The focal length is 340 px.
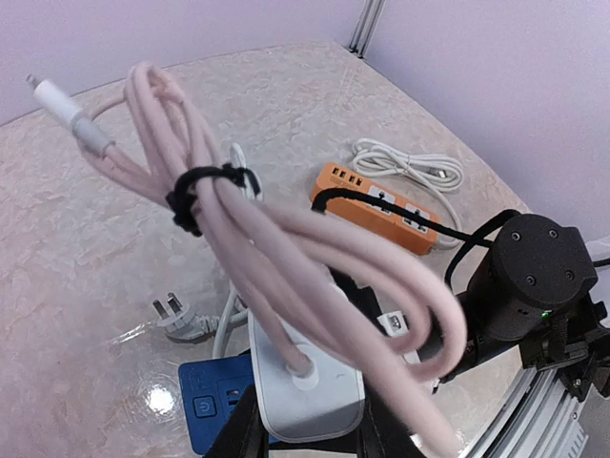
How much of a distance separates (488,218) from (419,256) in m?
0.171

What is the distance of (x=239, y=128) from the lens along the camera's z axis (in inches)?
18.00

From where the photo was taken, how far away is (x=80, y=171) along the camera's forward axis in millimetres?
355

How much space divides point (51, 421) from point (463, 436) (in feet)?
1.297

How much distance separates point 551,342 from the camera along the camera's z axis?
0.589ft

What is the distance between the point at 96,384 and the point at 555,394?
0.524m

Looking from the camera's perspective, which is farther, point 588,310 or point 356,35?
point 356,35

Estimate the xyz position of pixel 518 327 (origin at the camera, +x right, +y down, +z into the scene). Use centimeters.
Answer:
(12.2, 5.7, 16.2)

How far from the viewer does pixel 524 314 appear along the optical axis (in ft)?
0.488

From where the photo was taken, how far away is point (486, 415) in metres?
0.294

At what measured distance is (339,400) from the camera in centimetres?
7.9

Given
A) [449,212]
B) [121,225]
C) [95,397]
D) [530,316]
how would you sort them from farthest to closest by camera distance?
[449,212] > [121,225] > [95,397] > [530,316]

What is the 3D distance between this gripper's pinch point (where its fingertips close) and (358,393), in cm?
2.1

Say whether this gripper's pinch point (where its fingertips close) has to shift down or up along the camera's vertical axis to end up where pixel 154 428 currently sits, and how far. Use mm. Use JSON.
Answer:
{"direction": "down", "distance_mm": 116}

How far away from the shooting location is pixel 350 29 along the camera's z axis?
0.716 m

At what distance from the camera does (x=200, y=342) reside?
284 mm

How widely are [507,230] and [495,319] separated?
52 mm

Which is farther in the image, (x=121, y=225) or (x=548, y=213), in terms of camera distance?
(x=548, y=213)

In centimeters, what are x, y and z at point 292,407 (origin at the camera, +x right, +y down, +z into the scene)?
(-0.4, 4.5, 7.8)

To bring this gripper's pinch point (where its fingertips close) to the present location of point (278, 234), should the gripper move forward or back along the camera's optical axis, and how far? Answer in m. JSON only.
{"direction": "back", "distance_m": 0.031}

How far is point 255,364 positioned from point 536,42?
2.207ft

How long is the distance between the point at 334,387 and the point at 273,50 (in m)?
0.684

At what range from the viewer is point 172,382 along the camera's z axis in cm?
25.6

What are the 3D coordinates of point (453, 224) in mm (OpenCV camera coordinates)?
(207, -7, 444)

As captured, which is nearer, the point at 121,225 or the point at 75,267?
the point at 75,267

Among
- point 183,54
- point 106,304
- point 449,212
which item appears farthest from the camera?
point 183,54

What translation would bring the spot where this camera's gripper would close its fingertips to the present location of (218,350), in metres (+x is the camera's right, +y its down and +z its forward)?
(-0.078, 0.056, 0.183)
